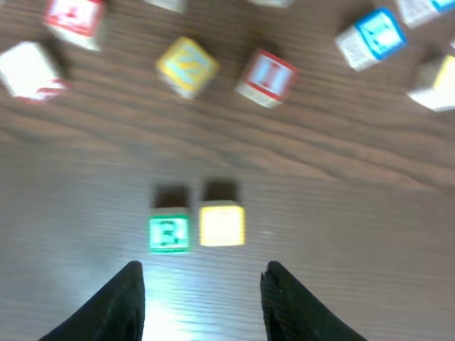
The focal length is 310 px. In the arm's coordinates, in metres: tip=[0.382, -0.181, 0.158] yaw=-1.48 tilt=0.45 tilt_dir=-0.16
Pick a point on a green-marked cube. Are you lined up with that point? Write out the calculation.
Green-marked cube: at (170, 219)
Spot straight below the gripper: (176, 208)
Offset right in the image ~ -0.006 m
Offset up in the image ~ -0.006 m
Image right, in the arm's axes = (cos(yaw), sin(yaw)) = (cos(-1.48), sin(-1.48)) = (0.091, -0.996)
Image up, in the arm's axes = (-sin(yaw), cos(yaw)) = (0.996, 0.091)
Move = offset right * image right + offset up * image up = -0.006 * (0.091, -0.996) + (-0.006) * (0.996, 0.091) = (-0.007, 0.005) m
New position = tip + move = (0.382, -0.181) + (-0.007, 0.005) = (0.375, -0.176) m
Distance to move = sqrt((-0.007)**2 + 0.005**2) = 0.009 m
Lined up (within 0.02 m)? 0.009 < 0.02, so yes
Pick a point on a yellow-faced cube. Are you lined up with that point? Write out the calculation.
Yellow-faced cube: at (222, 213)
Spot straight below the gripper: (176, 208)
Offset right in the image ~ 0.034 m
Offset up in the image ~ -0.002 m
Image right, in the arm's axes = (cos(yaw), sin(yaw)) = (cos(-1.48), sin(-1.48)) = (0.091, -0.996)
Image up, in the arm's axes = (-sin(yaw), cos(yaw)) = (0.996, 0.091)
Move = offset right * image right + offset up * image up = 0.034 * (0.091, -0.996) + (-0.002) * (0.996, 0.091) = (0.001, -0.034) m
New position = tip + move = (0.382, -0.181) + (0.001, -0.034) = (0.383, -0.215) m
Distance to move = sqrt(0.001**2 + (-0.034)**2) = 0.034 m
Lined up (within 0.02 m)? 0.034 >= 0.02, so no
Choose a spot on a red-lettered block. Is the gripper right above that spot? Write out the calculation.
Red-lettered block: at (270, 75)
Spot straight below the gripper: (176, 208)
Offset right in the image ~ 0.069 m
Offset up in the image ~ 0.103 m
Image right, in the arm's axes = (cos(yaw), sin(yaw)) = (cos(-1.48), sin(-1.48)) = (0.091, -0.996)
Image up, in the arm's axes = (-sin(yaw), cos(yaw)) = (0.996, 0.091)
Move = offset right * image right + offset up * image up = 0.069 * (0.091, -0.996) + 0.103 * (0.996, 0.091) = (0.109, -0.059) m
New position = tip + move = (0.382, -0.181) + (0.109, -0.059) = (0.491, -0.240) m
Distance to move = sqrt(0.109**2 + (-0.059)**2) = 0.124 m
Lined up (within 0.02 m)? 0.124 >= 0.02, so no
